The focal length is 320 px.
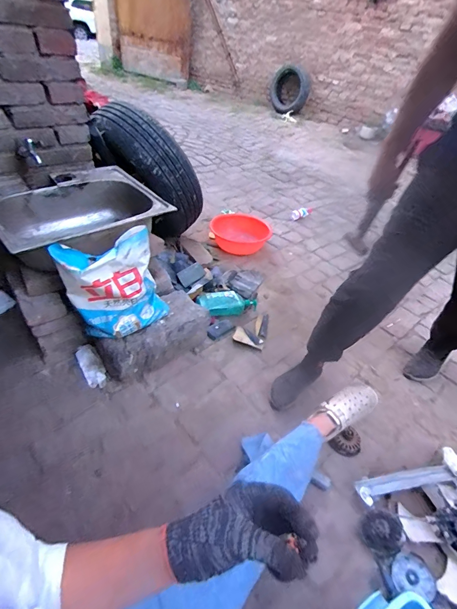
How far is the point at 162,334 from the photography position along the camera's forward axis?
1.13 meters

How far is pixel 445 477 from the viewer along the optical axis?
0.97m

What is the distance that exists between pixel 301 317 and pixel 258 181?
1.67 meters

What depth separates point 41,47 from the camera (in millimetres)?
1070

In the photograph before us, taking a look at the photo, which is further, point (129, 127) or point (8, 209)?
point (129, 127)

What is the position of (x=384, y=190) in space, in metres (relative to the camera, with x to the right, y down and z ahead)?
(0.490, -0.357, 1.007)

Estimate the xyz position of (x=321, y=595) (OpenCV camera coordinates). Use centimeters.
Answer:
(22.0, 68.4, 75.5)

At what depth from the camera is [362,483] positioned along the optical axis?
3.094ft

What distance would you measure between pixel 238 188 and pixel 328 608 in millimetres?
2493

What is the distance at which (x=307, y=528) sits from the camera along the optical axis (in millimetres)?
323

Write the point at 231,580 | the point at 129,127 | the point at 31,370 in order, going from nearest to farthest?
the point at 231,580 < the point at 31,370 < the point at 129,127

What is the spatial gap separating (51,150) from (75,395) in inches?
35.52

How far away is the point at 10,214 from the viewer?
116.9 cm

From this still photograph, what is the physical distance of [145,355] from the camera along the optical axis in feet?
3.60

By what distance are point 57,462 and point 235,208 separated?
1.98 m

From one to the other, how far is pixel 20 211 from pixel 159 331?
678 millimetres

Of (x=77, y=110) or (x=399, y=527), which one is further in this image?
(x=77, y=110)

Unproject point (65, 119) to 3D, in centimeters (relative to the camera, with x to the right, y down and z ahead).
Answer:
(-59.9, -68.1, 118.3)

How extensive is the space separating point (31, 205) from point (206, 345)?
2.751ft

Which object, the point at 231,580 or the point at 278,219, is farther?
the point at 278,219

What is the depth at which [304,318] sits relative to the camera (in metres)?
1.56

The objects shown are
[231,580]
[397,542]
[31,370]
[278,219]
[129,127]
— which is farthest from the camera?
[278,219]

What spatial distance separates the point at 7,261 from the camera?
4.202ft
